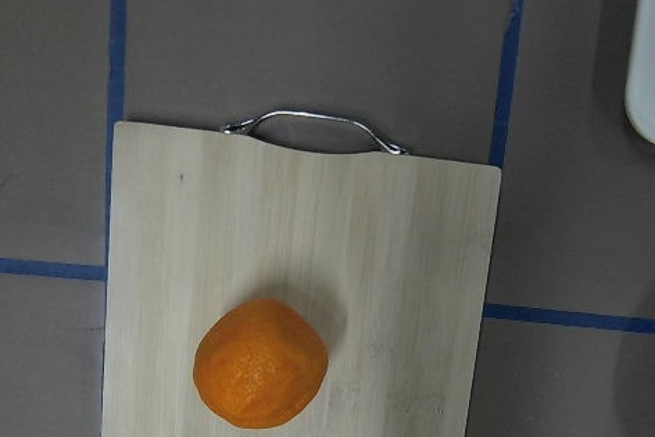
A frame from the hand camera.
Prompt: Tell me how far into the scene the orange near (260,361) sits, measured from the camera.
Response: 0.359m

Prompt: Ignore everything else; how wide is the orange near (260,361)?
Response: 0.075m

